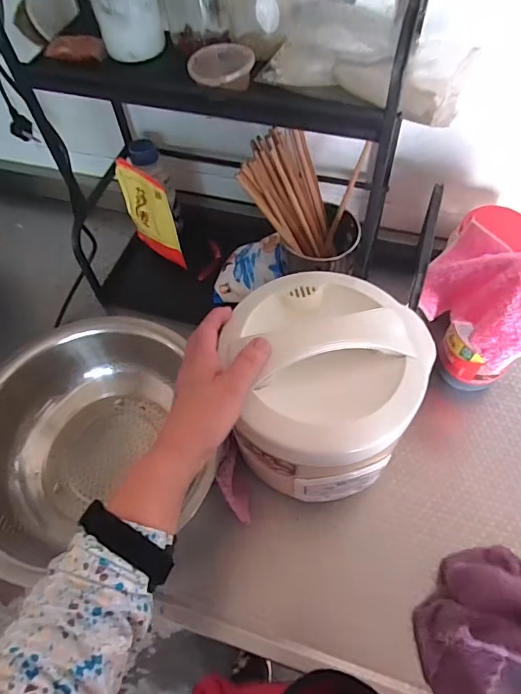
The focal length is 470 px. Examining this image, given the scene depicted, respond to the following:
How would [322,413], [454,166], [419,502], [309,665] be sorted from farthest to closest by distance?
[454,166] → [419,502] → [309,665] → [322,413]

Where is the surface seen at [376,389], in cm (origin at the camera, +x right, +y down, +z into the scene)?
(10.7, 3.9, 43.1)

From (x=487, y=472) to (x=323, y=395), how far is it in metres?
0.297

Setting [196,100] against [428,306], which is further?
[428,306]

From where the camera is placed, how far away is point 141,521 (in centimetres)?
35.4

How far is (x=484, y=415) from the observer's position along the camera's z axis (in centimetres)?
62.9

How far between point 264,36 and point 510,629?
625 mm

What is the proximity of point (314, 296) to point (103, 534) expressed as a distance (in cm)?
29.1

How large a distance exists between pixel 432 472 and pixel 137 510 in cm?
38.7

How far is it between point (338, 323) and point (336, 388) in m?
0.074

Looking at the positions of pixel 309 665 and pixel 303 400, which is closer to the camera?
pixel 303 400

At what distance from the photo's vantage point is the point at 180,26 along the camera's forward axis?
1.663ft

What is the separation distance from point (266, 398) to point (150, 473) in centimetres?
12.0

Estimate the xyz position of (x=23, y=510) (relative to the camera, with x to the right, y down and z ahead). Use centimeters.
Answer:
(-28.4, 19.7, 55.9)

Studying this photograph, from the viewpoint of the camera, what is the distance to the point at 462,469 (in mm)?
590

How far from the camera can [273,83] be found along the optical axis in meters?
0.456

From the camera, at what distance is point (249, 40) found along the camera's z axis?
1.596ft

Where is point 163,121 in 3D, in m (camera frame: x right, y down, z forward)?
(-0.149, -0.349, 0.719)

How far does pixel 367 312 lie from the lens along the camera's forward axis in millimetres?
474

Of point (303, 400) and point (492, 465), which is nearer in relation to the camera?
point (303, 400)

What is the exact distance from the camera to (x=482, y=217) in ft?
1.904

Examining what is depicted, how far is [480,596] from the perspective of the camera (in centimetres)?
46.6

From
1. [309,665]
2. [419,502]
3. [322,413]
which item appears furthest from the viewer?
[419,502]
